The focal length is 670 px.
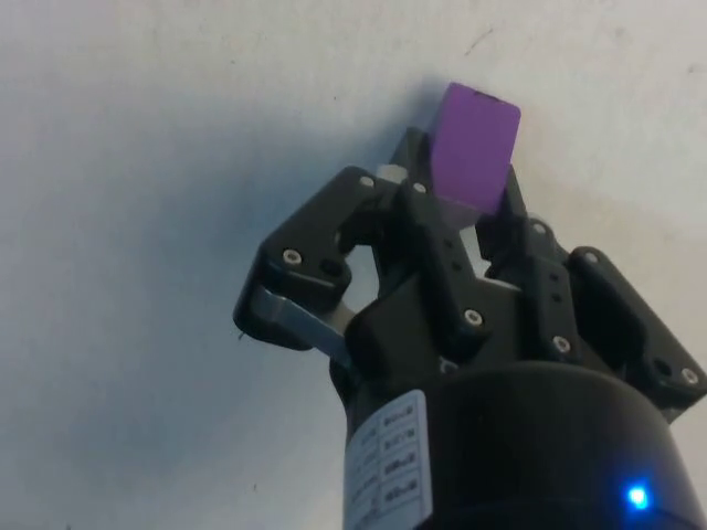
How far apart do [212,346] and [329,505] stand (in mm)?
143

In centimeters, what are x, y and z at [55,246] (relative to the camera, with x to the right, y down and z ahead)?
(-13.3, -1.3, 30.1)

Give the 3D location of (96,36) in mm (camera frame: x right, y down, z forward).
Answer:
(-94, -87, 246)

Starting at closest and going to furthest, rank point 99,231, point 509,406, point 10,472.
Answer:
point 509,406 → point 99,231 → point 10,472

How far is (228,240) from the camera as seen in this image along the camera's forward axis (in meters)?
0.298

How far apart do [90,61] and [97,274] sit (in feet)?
0.330

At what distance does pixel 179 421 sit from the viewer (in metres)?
0.370

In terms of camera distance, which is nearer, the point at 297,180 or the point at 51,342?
the point at 297,180

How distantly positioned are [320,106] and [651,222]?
15.1 centimetres

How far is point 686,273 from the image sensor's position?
1.015 feet

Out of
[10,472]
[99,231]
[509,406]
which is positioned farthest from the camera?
[10,472]

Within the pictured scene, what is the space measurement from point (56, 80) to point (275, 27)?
0.283ft

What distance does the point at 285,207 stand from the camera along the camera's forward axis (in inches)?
11.34

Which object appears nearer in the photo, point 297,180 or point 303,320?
point 303,320

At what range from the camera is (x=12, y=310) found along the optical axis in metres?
0.323

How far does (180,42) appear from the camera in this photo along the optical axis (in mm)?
247

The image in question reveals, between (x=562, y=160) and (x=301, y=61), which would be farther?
(x=562, y=160)

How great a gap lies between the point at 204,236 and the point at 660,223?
0.652 ft

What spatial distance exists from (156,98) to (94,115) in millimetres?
26

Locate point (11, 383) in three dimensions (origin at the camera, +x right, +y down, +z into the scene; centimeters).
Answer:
(-17.9, 5.6, 35.3)

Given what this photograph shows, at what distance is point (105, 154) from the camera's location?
274 mm

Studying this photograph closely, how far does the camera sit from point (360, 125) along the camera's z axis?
0.871 feet

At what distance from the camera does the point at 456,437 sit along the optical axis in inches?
4.24
